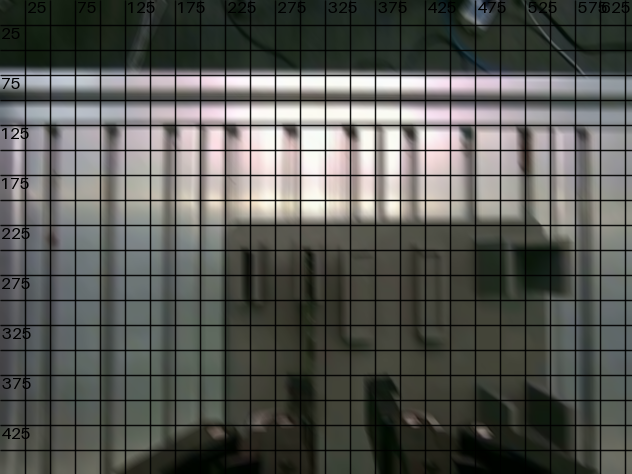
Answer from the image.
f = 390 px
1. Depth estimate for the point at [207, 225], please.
25.9 centimeters.
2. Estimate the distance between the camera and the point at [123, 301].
25.4 centimeters.
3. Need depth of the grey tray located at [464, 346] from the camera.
25.1 centimeters.
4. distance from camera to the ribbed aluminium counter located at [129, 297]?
25.5 centimeters.
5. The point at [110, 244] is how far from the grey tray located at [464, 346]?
24.1 centimeters.
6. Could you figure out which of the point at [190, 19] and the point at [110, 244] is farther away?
The point at [190, 19].
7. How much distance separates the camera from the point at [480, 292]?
25.0 centimeters.
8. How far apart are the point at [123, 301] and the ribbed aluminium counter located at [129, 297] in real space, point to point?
0.5 centimeters.
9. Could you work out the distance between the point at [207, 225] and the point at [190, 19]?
108.7 centimeters.
